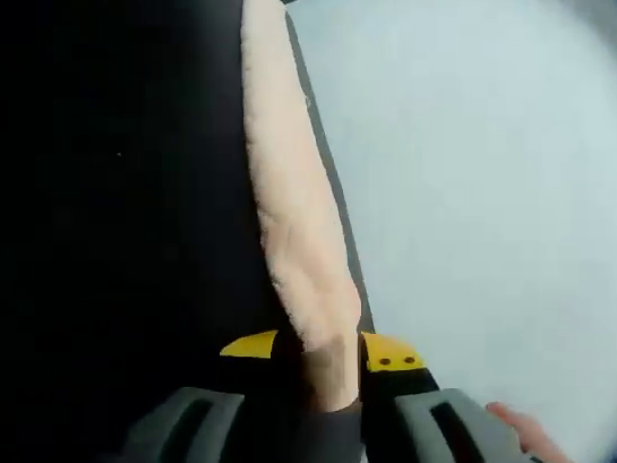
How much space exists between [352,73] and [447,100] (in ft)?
0.854

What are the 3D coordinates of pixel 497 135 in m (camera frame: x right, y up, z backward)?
(0.436, 0.223, -0.392)

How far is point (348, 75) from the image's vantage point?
1.756 ft

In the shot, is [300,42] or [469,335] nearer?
[469,335]

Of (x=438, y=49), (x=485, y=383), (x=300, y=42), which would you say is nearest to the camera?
(x=485, y=383)

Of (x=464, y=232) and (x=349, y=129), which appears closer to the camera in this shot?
(x=464, y=232)

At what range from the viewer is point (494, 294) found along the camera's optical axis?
383mm

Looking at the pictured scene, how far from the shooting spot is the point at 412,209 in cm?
46.3

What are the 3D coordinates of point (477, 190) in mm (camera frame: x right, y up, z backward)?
(358, 85, -412)

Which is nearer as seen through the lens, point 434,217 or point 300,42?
point 434,217

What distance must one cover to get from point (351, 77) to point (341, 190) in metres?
0.324

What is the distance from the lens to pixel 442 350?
414 mm

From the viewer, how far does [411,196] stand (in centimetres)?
46.6

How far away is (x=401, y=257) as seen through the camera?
1.529 feet

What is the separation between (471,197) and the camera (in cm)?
41.7

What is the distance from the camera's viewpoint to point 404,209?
0.470m

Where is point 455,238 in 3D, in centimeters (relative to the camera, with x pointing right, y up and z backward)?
(30.2, -1.6, -42.6)

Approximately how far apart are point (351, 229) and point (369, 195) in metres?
0.083

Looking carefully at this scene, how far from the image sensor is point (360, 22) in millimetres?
531

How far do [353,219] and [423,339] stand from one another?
12.12 inches

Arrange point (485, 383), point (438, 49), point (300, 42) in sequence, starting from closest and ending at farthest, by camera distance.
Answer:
point (485, 383) < point (438, 49) < point (300, 42)

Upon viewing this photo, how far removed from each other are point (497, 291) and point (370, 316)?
28.7cm

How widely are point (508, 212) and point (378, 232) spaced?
30.6cm
